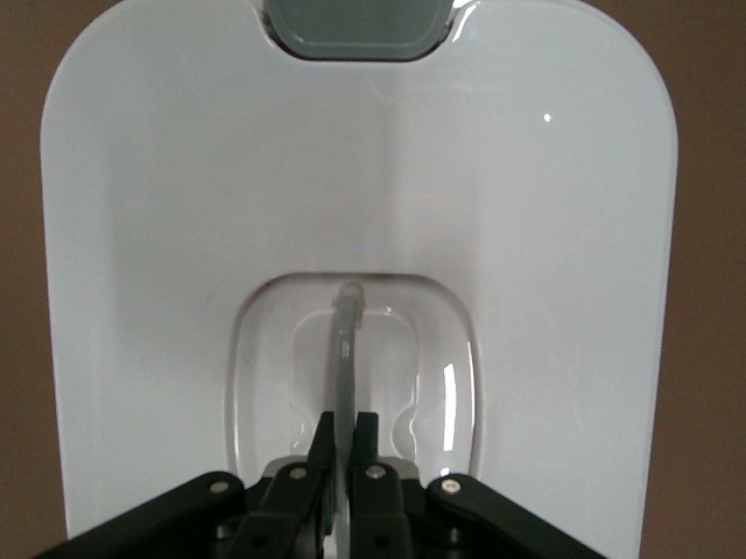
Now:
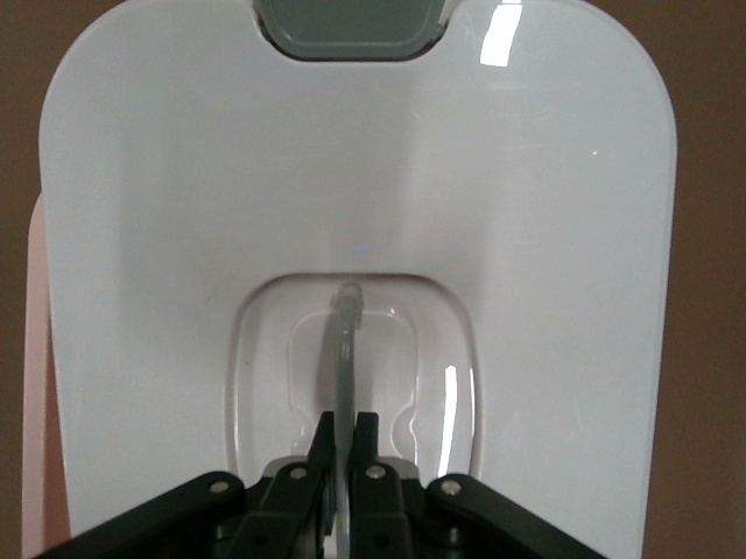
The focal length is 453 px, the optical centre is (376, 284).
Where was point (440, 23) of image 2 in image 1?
moved
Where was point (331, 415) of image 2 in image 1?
on the gripper
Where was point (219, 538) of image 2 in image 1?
on the gripper
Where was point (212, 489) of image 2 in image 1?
on the gripper
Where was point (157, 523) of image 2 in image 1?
on the gripper
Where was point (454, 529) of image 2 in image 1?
on the gripper
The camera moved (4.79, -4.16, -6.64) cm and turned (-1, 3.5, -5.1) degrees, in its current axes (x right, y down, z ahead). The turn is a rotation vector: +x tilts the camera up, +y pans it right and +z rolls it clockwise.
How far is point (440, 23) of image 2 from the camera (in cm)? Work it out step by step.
Same point in image 1: it moved, so can't triangulate
Estimated depth ≈ 15.2 cm
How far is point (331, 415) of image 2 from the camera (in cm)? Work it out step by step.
Same point in image 1: it moves with the camera, so can't triangulate
Estimated depth ≈ 15.9 cm
